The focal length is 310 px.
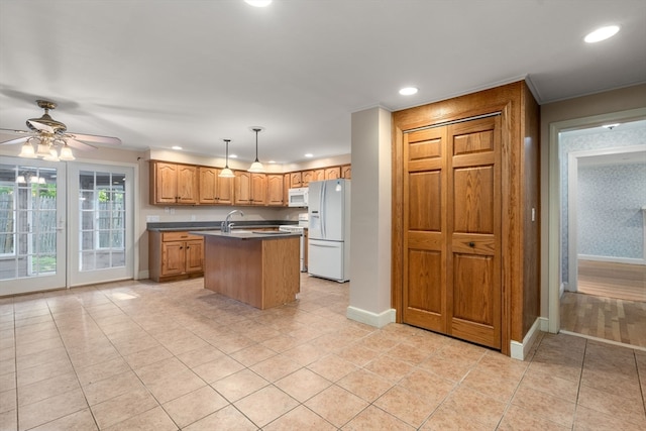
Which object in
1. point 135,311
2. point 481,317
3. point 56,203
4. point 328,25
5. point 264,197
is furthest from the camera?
point 264,197

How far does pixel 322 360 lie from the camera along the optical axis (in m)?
2.52

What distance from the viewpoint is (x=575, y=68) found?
2.44 meters

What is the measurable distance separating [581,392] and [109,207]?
21.4ft

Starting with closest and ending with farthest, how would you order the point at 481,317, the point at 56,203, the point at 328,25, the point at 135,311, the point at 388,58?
the point at 328,25 < the point at 388,58 < the point at 481,317 < the point at 135,311 < the point at 56,203

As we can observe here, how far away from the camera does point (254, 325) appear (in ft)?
10.9

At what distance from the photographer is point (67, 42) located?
81.9 inches

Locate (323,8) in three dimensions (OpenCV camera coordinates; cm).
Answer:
(0, -116, 173)

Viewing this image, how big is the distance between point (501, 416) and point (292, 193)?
5560 millimetres

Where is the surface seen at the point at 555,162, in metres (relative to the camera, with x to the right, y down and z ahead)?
(2.36, -0.54, 3.12)

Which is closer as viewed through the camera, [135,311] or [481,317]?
[481,317]

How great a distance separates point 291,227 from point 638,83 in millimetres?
5672

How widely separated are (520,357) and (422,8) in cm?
269

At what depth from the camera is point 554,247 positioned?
123 inches

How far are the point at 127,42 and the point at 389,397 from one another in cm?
295

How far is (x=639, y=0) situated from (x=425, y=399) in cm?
259

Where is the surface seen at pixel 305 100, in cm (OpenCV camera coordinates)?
(-18, -120, 320)

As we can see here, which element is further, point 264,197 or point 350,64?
point 264,197

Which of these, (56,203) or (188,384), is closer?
(188,384)

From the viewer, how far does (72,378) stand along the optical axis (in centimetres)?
225

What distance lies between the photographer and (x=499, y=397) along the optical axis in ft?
6.66

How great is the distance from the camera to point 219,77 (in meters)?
2.64

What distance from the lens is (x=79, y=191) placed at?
199 inches
